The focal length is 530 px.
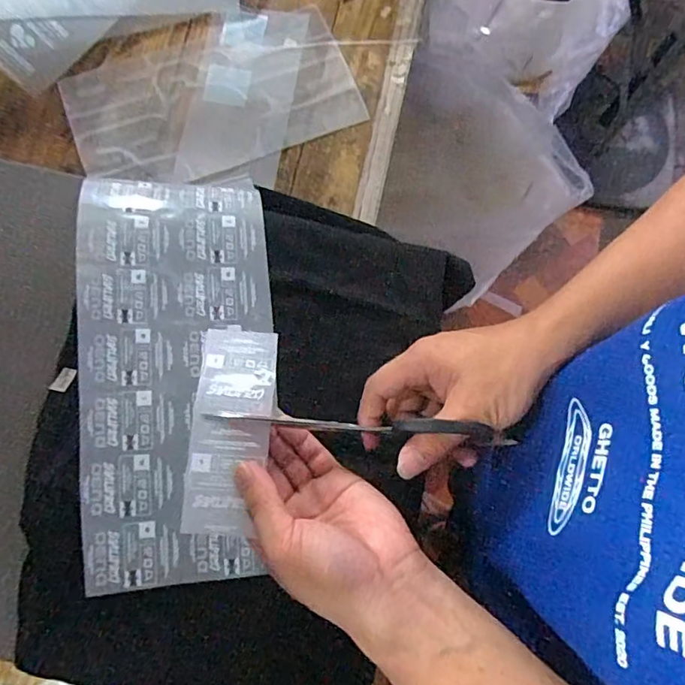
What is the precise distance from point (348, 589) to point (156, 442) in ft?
0.655

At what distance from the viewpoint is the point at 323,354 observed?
17.20 inches

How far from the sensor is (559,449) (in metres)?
0.324

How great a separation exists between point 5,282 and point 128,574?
1.055 ft

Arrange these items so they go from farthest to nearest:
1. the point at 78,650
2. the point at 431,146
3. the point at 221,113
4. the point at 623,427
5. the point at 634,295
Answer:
the point at 431,146 > the point at 221,113 > the point at 78,650 > the point at 634,295 > the point at 623,427

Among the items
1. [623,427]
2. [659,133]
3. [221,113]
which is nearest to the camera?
[623,427]

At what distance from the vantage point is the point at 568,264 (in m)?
1.422

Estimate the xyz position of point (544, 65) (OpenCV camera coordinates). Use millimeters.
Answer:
(441, -606, 1159)

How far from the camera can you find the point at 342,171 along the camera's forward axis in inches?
24.83

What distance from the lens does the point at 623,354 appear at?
0.281 meters

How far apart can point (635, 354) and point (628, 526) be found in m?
0.084

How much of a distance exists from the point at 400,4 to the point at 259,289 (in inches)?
19.00

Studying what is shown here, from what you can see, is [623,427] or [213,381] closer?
[623,427]

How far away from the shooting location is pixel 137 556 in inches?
15.45

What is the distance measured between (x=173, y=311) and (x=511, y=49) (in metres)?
1.079

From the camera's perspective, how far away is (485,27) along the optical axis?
1.144 metres

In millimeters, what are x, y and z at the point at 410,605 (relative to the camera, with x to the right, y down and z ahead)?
(37, 143, 288)

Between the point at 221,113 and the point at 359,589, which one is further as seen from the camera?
the point at 221,113

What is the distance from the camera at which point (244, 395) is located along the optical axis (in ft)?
1.150

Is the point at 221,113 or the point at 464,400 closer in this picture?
the point at 464,400

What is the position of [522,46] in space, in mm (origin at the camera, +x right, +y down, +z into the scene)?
(390, -642, 1147)

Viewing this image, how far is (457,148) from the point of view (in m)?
1.043

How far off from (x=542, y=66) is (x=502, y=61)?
0.086 m
